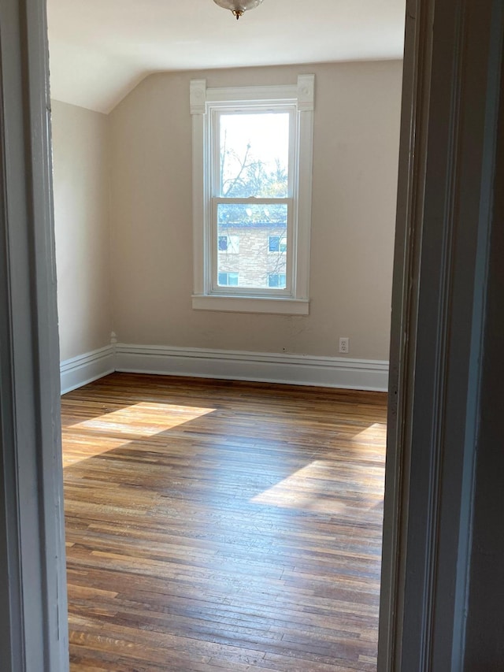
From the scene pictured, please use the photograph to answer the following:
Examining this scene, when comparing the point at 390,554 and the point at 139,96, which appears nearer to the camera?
the point at 390,554

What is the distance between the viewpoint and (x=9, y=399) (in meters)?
1.23

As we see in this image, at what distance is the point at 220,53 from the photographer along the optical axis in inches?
172

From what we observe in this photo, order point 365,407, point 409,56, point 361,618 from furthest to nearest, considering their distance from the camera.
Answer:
point 365,407 > point 361,618 > point 409,56

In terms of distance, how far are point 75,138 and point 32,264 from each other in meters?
3.81

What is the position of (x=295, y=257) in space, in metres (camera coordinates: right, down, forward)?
(0.36, -0.64, 4.93)

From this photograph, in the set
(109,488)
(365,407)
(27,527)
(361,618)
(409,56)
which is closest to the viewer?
(409,56)

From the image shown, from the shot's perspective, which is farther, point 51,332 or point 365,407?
point 365,407

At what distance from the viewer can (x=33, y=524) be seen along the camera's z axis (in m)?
1.32

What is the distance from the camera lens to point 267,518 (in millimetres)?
2770

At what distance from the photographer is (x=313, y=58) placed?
4504 mm

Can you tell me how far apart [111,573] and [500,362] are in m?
1.83

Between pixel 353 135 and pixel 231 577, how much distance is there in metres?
3.51

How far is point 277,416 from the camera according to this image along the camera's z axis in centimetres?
425

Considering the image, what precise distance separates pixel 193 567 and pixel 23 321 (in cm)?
147

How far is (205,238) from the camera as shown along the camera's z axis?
5.09 meters

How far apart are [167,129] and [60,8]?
164cm

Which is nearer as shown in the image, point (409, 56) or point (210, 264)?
point (409, 56)

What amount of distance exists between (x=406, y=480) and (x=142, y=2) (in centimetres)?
323

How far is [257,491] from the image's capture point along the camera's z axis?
306 centimetres

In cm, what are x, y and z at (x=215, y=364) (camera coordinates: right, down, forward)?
(-32, 25, 526)

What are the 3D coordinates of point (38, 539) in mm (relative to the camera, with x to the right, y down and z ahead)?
(-469, 448, 1335)

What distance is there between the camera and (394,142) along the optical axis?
181 inches
